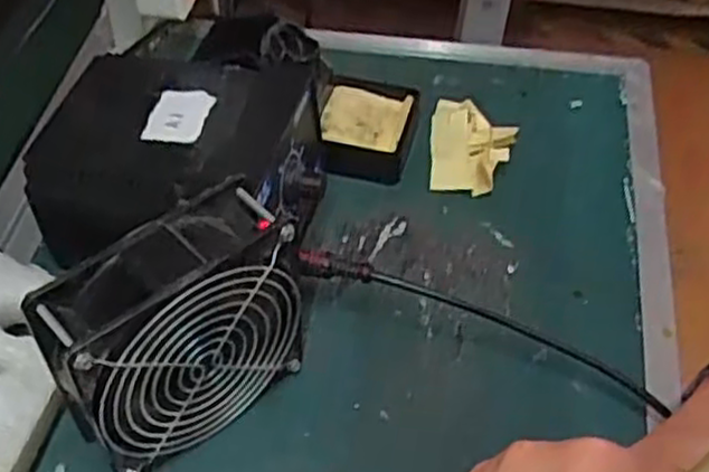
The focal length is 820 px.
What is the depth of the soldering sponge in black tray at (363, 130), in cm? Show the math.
Edge pixels: (374, 82), (357, 178)
Real span ≈ 6.6 cm
Apparent span = sqrt((374 - 357)^2 + (178 - 82)^2) = 97 px
Depth = focal length * real span / apparent span = 820 * 6.6 / 97 = 55.8 cm
